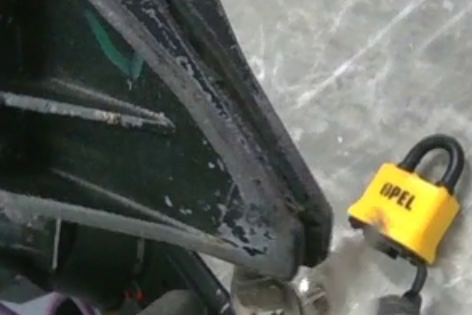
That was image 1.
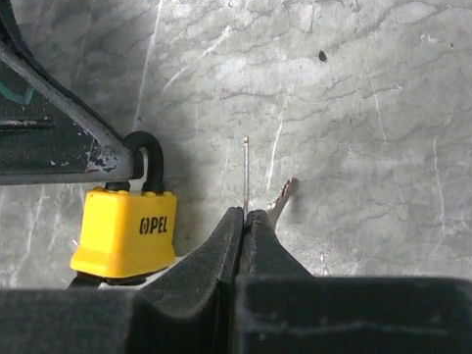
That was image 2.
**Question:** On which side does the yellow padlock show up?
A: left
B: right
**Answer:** A: left

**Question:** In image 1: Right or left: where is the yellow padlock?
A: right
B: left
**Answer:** A: right

